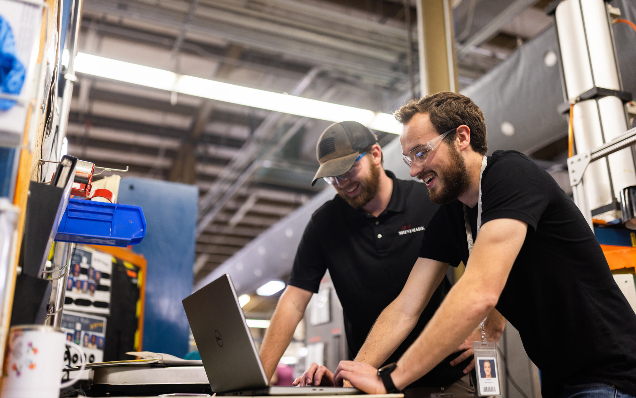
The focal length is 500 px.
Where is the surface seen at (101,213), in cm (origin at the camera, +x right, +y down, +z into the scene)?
(-64, 4, 148)

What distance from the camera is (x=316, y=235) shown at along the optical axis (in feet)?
6.79

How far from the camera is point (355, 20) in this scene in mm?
4535

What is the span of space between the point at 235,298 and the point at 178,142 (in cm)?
685

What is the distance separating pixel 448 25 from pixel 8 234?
3222mm

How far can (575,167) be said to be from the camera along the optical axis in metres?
2.17

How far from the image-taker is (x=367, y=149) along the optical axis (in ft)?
6.67

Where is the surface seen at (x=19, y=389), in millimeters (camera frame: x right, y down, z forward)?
(-504, 321, 850)

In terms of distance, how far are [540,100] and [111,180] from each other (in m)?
2.65

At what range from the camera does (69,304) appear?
8.12ft

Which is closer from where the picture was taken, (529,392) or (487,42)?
(529,392)

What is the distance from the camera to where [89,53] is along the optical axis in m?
3.30

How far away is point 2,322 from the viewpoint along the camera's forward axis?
2.78 ft

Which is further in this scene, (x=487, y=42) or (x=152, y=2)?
(x=487, y=42)

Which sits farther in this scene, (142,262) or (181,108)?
(181,108)

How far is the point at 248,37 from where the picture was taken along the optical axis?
4617 mm

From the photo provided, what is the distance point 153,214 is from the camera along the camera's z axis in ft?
12.0

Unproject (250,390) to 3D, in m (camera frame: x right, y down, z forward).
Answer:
(-0.15, 0.43, 1.13)

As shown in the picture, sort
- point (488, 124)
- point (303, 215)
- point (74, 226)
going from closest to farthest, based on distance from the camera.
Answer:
point (74, 226) → point (488, 124) → point (303, 215)

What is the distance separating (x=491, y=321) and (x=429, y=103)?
0.79 metres

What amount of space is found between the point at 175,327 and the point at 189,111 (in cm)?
413

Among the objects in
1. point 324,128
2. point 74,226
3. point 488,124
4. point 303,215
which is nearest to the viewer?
point 74,226

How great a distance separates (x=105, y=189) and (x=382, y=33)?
375 cm
